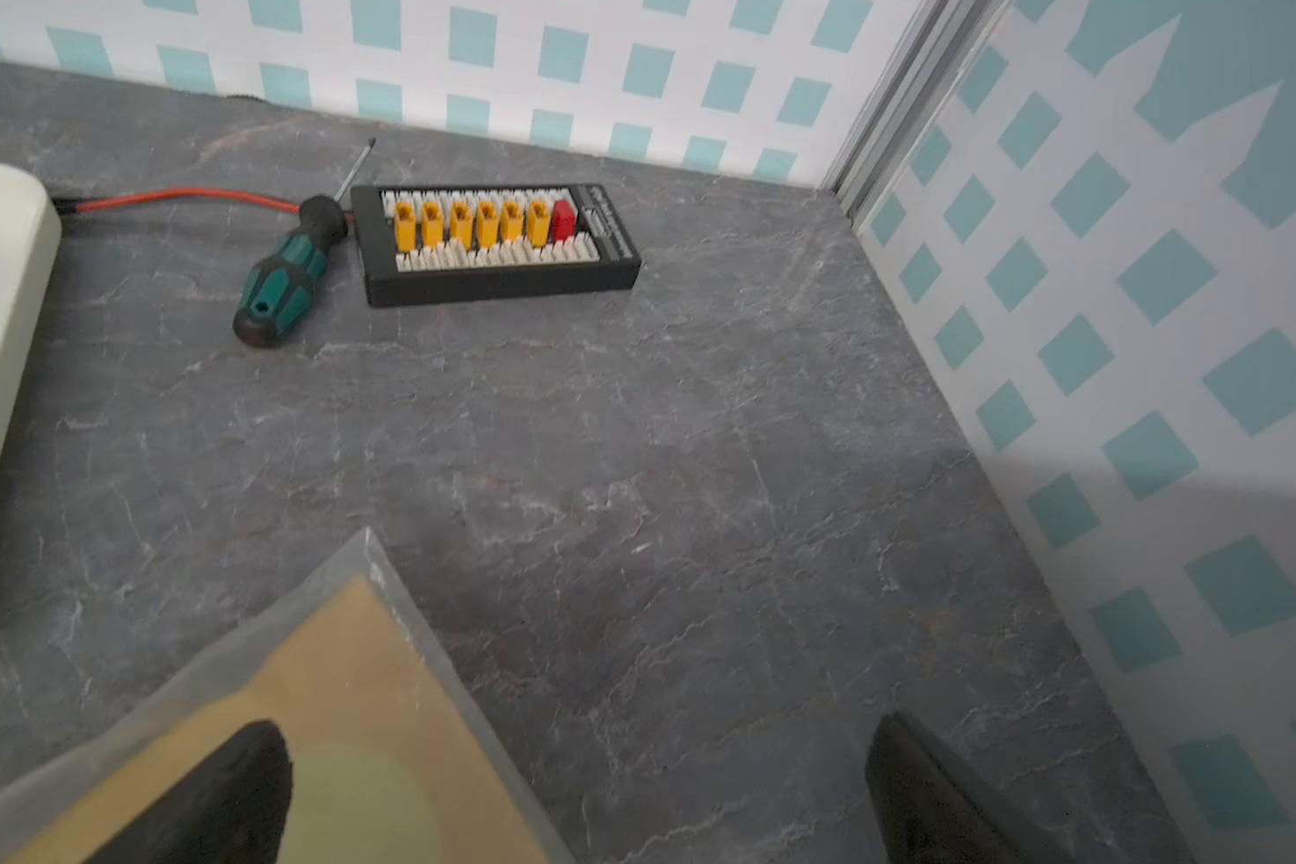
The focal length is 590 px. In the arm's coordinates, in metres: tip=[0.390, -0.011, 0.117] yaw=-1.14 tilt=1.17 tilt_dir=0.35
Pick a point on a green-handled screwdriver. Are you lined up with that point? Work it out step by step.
Green-handled screwdriver: at (288, 274)
Going straight down, the gripper lands at: (508, 852)
Gap right in the image ≈ -0.114 m
Gap up in the image ≈ 0.191 m
Image right, in the arm's axes = (cos(yaw), sin(yaw)) = (cos(-1.14), sin(-1.14)) = (0.418, -0.909)
Image up, in the arm's axes = (-sin(yaw), cos(yaw)) = (0.909, 0.418)
Move = gap right * image right + gap up * image up = -0.114 * (0.418, -0.909) + 0.191 * (0.909, 0.418) = (0.126, 0.183) m
Target = tip + move = (0.390, -0.011) + (0.126, 0.183) = (0.516, 0.172) m
Length of the move = sqrt(0.126^2 + 0.183^2) = 0.222 m
Lined up (within 0.02 m)? 0.222 >= 0.02, so no
